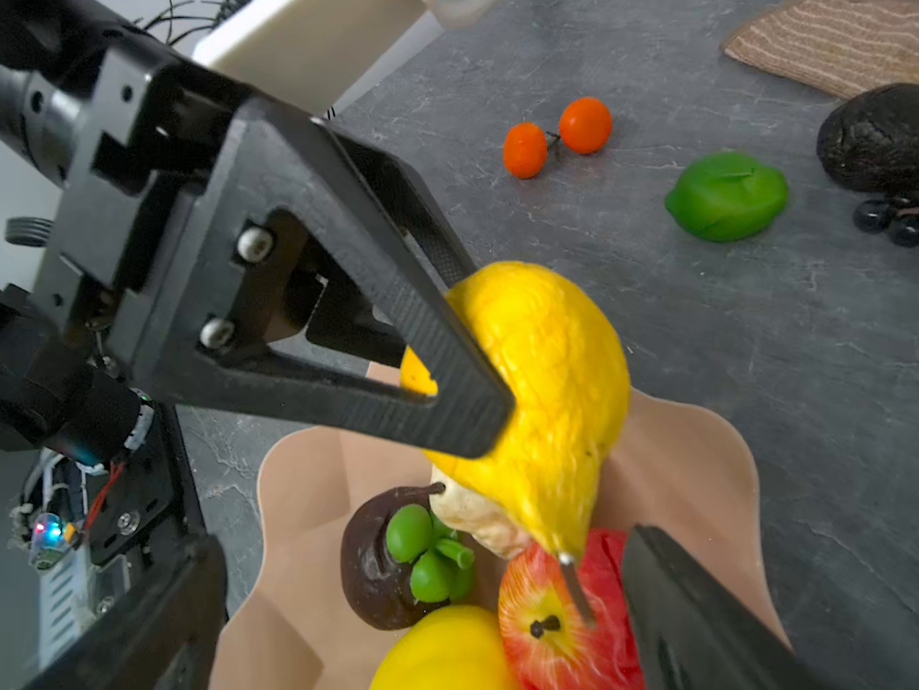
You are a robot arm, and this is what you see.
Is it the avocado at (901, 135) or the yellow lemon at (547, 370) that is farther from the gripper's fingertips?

the avocado

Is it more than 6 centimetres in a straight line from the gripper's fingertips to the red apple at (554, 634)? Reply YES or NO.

YES

